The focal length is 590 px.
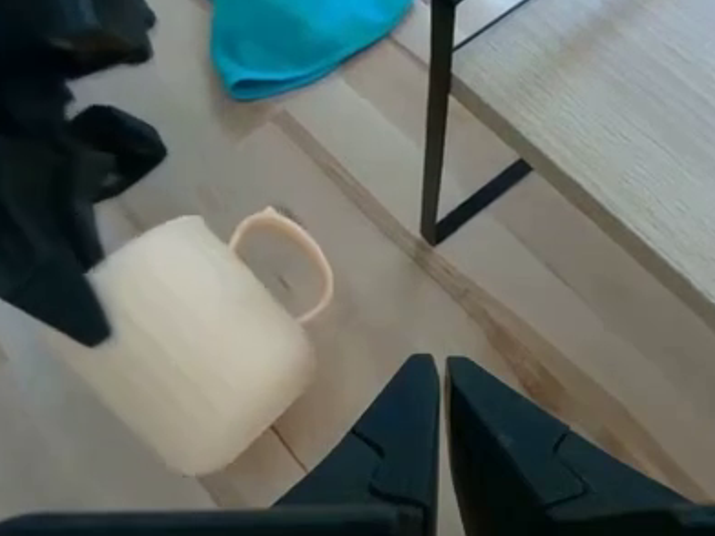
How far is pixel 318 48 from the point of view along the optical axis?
40.3cm

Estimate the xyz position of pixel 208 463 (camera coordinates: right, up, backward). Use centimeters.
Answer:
(-6.2, -8.2, -25.2)

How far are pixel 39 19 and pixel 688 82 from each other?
23.2cm

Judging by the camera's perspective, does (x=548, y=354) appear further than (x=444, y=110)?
Yes

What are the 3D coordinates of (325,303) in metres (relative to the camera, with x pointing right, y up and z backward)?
(-0.016, -0.019, -0.318)

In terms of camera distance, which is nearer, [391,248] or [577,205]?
[577,205]

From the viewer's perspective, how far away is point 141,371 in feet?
0.782

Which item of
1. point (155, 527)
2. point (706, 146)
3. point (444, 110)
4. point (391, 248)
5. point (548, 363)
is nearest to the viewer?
point (155, 527)

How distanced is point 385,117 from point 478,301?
5.50 inches

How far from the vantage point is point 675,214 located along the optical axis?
0.187 meters

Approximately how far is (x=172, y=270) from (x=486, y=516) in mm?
190

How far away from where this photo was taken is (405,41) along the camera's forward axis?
416 millimetres

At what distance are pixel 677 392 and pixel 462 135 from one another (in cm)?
19.8

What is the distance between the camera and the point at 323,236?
36.1 centimetres

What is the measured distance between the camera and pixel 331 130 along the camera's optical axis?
1.284ft

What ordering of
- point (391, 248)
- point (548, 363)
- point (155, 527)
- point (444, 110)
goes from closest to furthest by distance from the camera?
point (155, 527)
point (444, 110)
point (548, 363)
point (391, 248)

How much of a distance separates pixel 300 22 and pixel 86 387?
0.859ft

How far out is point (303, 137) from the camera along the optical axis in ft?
1.281

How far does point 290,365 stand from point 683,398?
0.208 m

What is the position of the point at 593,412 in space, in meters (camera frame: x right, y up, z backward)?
(0.125, -0.076, -0.304)

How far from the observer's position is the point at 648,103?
205mm

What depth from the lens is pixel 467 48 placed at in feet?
0.725

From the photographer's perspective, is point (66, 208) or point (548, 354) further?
point (548, 354)
